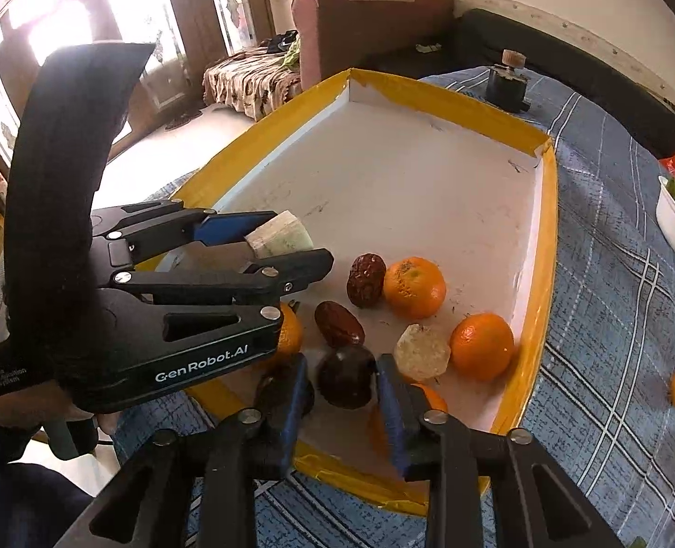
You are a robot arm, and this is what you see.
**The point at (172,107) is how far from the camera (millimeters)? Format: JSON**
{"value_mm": 2154}

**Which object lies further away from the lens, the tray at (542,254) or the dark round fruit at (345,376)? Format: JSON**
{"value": "tray"}

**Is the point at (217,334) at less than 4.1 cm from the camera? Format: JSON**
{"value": false}

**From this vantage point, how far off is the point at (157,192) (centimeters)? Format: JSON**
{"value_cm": 24.0}

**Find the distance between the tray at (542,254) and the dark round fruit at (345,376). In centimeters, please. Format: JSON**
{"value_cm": 14.5}

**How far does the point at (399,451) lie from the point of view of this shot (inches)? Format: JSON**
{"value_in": 2.5}

